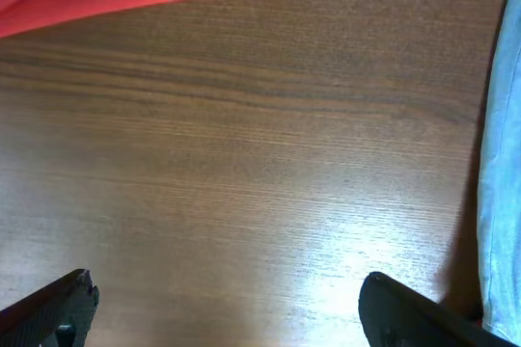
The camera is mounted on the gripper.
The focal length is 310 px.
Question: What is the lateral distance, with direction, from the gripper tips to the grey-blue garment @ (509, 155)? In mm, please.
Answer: right: 213 mm

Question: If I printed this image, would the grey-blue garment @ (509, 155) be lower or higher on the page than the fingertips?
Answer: higher

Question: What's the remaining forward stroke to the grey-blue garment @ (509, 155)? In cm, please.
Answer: around 14.8 cm

